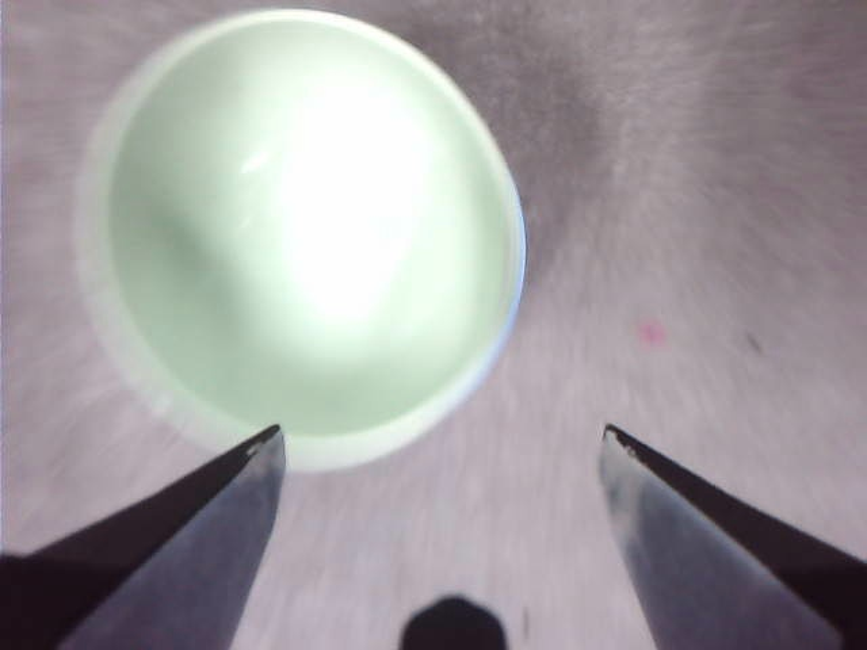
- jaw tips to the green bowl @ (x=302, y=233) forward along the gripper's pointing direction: 13.7 centimeters.
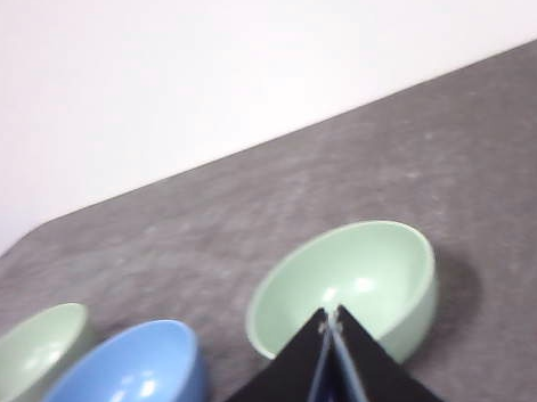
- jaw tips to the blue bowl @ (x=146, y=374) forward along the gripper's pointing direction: 23.6 centimeters.
